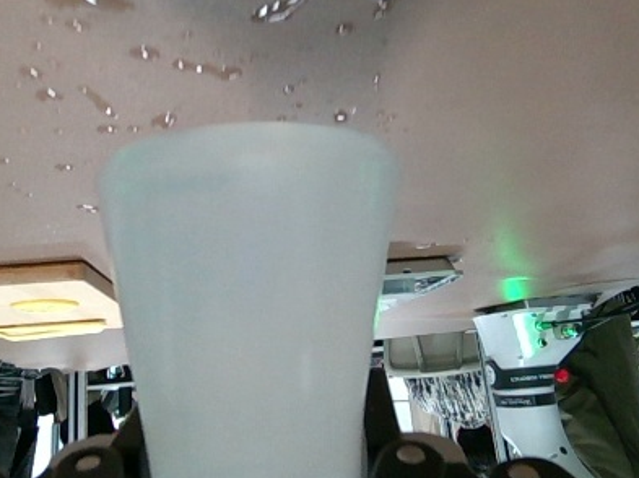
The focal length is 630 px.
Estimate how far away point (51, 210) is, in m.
0.378
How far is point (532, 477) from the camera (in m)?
0.105
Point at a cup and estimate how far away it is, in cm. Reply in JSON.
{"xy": [247, 230], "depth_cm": 11.9}
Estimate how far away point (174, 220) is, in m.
0.122
